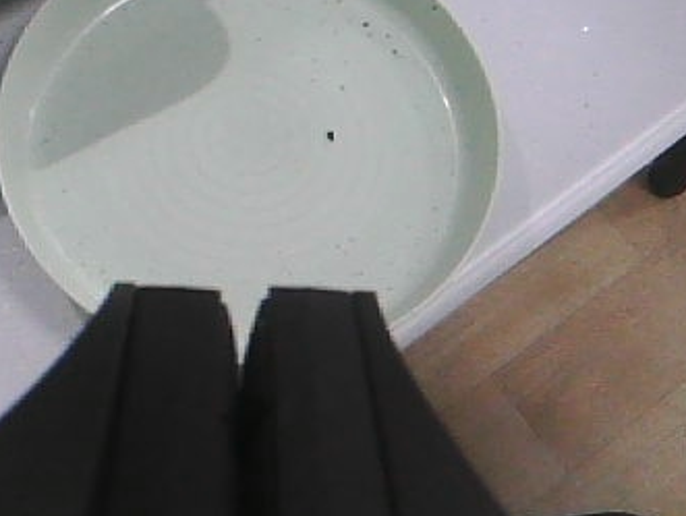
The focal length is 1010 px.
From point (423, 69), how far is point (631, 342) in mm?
894

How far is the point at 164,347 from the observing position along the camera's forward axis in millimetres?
101

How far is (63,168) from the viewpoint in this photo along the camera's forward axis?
365 millimetres

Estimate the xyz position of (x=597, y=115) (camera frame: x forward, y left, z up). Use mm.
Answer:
(411, -101, 57)

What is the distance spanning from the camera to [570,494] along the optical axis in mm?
1159

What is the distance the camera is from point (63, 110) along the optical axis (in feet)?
1.224

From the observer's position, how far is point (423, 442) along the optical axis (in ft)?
0.299

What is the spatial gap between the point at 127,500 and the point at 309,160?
30.6 cm

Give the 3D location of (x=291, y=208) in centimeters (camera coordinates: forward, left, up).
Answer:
(37.3, 1.9, 1.8)

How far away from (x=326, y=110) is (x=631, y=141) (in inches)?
4.73

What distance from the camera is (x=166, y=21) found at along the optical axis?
0.394 m

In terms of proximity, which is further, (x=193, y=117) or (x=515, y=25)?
(x=515, y=25)

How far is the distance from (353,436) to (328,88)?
314mm

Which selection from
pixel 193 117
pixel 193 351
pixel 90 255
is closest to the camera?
pixel 193 351

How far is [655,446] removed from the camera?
1.191 metres

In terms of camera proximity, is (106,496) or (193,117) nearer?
(106,496)

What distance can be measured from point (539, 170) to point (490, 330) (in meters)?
0.826

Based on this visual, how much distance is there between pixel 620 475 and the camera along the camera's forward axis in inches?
46.21

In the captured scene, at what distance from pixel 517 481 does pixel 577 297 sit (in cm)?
22.9

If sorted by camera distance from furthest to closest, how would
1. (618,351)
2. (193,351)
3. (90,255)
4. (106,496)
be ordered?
(618,351)
(90,255)
(193,351)
(106,496)

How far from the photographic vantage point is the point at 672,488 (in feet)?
3.866

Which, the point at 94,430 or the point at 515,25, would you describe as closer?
the point at 94,430

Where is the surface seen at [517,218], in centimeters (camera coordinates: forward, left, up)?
(39.0, -6.5, 1.5)
